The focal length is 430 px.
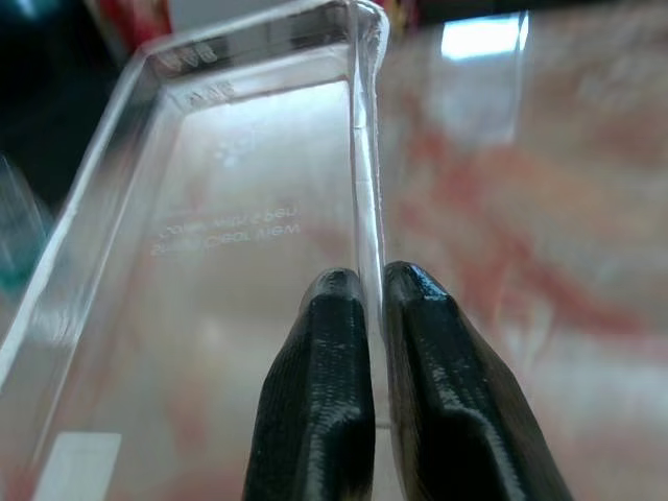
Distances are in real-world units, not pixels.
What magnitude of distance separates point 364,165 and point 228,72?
0.09 m

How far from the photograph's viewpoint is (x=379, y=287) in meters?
0.09

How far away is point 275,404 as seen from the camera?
0.06 metres

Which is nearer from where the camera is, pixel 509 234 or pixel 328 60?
pixel 328 60

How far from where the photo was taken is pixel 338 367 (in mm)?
61

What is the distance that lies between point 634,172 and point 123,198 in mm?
326

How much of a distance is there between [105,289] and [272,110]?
0.09 meters

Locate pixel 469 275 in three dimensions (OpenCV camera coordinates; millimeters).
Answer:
(79, 16, 253)

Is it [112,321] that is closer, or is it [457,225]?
[112,321]

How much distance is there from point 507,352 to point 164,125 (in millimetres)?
188

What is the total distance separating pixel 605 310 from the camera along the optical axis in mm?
218

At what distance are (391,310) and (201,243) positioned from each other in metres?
0.08

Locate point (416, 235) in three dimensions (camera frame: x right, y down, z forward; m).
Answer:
(0.055, -0.009, 0.288)

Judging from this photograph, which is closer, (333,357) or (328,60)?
(333,357)

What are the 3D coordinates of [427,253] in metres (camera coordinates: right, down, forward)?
(0.059, 0.003, 0.274)

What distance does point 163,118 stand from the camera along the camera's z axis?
171mm

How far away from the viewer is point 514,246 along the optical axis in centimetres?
26.5

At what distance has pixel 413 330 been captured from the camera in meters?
0.07

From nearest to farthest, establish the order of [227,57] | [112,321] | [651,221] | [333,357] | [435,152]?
[333,357] → [112,321] → [227,57] → [651,221] → [435,152]

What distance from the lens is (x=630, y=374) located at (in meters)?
0.19

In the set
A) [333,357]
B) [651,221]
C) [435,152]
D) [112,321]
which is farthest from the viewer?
[435,152]

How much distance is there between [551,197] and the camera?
0.968 feet

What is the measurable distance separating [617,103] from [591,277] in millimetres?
236
